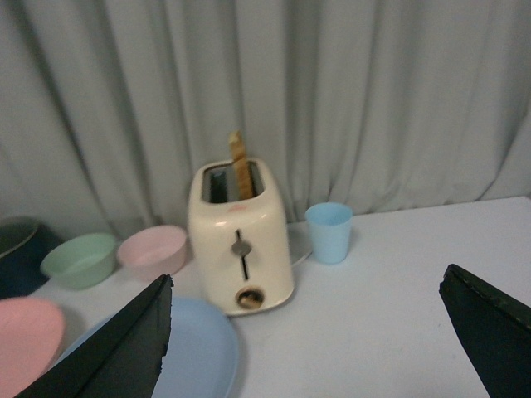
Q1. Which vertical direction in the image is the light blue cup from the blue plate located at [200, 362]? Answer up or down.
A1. Up

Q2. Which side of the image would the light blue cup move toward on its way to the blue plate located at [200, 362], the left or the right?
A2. Left

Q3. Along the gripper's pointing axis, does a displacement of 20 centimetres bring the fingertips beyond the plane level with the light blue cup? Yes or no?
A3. No

